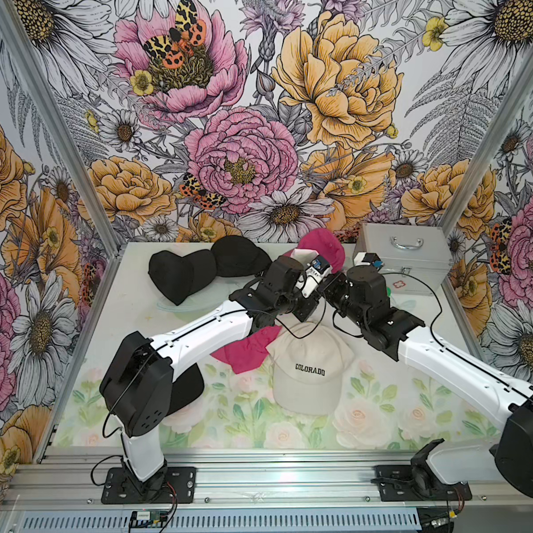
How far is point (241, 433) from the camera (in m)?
0.83
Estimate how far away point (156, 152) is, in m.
0.99
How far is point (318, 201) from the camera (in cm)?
112.9
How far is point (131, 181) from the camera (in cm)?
106.7
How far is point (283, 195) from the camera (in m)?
1.11
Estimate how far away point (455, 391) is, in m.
0.51
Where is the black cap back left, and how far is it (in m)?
(161, 265), 1.123 m
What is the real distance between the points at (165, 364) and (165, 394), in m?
0.05
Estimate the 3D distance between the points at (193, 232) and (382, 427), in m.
0.87
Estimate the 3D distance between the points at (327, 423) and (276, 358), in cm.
20.7
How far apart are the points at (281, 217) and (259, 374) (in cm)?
54.7
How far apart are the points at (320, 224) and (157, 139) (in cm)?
60.6
